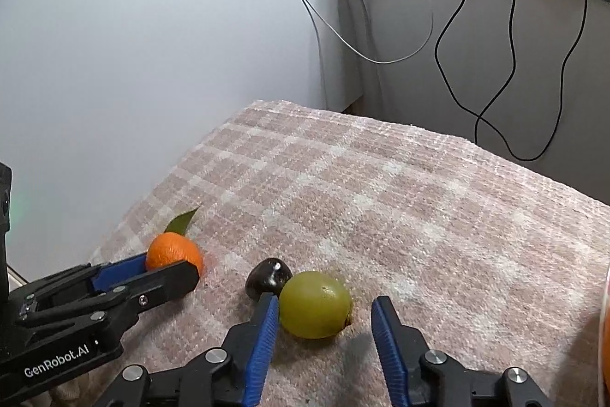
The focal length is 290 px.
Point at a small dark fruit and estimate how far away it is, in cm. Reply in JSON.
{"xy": [269, 278], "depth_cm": 13.9}
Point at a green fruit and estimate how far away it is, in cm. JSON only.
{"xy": [315, 304], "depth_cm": 11.7}
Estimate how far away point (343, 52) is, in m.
0.44
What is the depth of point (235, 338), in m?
0.09
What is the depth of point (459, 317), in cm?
12.2
